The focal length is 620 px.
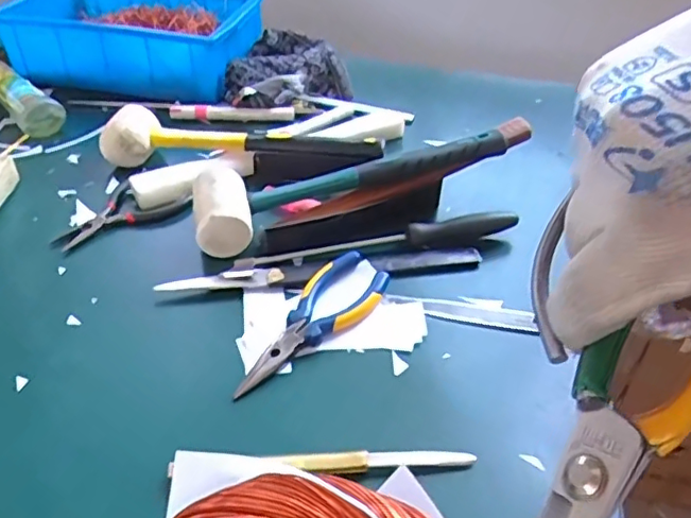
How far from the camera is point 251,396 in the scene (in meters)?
0.424

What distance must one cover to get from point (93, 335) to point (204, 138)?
24.3cm

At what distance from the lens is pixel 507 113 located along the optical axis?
0.806 m

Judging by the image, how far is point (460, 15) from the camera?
4.177ft

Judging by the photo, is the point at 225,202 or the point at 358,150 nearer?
the point at 225,202

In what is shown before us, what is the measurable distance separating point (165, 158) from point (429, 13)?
2.801ft

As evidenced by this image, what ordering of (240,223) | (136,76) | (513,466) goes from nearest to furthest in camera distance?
(513,466)
(240,223)
(136,76)

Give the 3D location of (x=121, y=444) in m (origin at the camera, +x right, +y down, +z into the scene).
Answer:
(-0.143, 0.118, 0.396)

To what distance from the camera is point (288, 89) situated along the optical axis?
757mm

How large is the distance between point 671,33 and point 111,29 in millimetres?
681

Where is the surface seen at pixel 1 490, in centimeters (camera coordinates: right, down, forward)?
(-20.1, 13.6, 36.4)

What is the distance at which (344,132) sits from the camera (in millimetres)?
705

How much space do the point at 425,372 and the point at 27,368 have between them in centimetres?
28.2

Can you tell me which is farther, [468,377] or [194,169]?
[194,169]

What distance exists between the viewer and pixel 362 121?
71.4 centimetres

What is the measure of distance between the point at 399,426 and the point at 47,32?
633 mm

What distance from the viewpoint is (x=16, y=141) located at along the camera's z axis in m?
0.674

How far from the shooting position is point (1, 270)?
1.709ft

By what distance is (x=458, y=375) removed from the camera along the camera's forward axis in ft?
1.472

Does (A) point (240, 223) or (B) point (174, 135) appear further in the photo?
(B) point (174, 135)

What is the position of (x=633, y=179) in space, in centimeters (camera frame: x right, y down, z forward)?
(7.0, -1.9, 15.0)

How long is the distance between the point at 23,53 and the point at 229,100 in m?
0.257

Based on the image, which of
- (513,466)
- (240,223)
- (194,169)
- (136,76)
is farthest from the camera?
(136,76)
